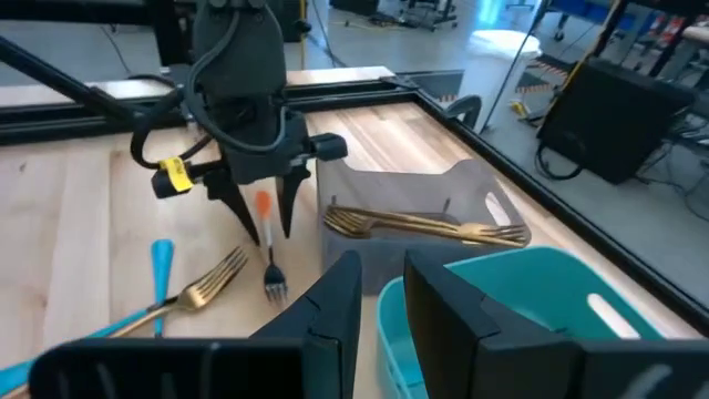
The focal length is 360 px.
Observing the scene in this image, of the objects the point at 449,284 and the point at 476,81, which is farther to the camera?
the point at 476,81

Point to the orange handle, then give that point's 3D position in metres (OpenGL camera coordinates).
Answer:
(263, 207), at (-0.106, -0.008, -0.428)

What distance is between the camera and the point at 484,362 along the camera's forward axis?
6.1cm

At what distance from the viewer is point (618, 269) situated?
0.429m

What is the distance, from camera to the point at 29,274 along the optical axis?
0.323 meters

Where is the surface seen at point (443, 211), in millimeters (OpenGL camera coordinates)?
(118, -13, -464)

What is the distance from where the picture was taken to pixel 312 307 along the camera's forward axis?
0.225 ft

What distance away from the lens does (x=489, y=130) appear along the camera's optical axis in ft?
8.247

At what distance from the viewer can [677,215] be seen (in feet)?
6.555

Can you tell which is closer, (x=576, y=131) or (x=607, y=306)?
(x=607, y=306)

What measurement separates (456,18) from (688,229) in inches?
154.29

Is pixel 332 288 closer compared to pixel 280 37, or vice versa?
pixel 332 288

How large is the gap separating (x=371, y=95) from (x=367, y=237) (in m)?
0.371

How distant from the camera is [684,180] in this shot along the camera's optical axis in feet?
7.381

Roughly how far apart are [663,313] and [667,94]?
80.02 inches

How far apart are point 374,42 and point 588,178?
92.92 inches

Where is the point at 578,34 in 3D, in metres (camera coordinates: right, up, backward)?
(2.566, 1.882, -4.020)

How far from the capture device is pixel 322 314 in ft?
0.217
